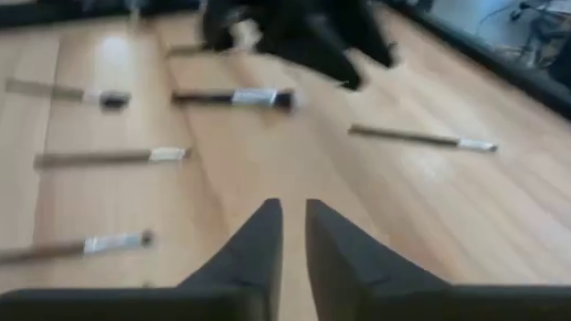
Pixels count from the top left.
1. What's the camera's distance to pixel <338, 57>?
about 0.235 metres
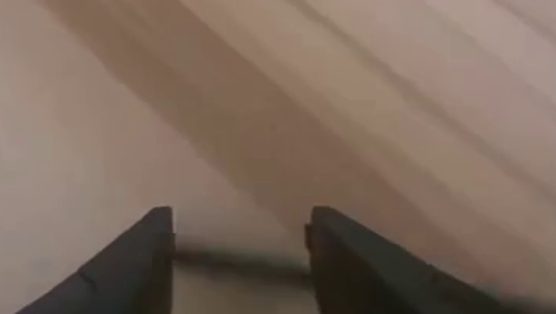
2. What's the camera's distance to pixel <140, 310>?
about 0.066 metres
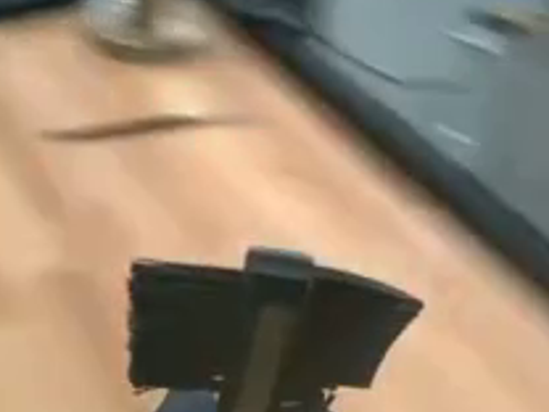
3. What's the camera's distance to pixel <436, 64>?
about 2.502 metres
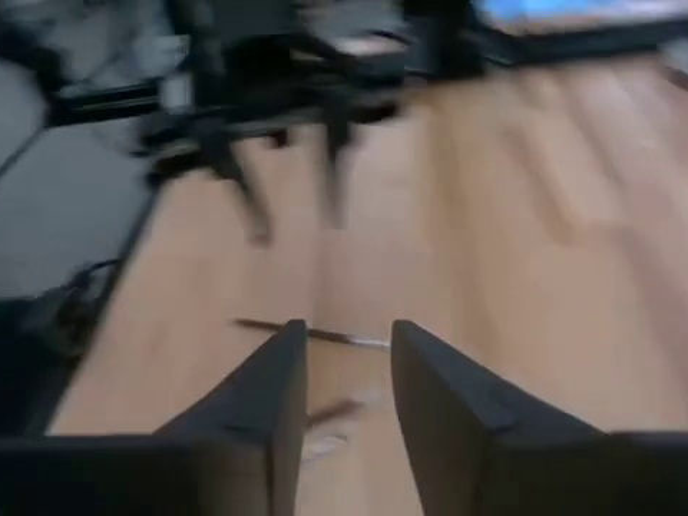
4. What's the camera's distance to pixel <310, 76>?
about 0.286 metres
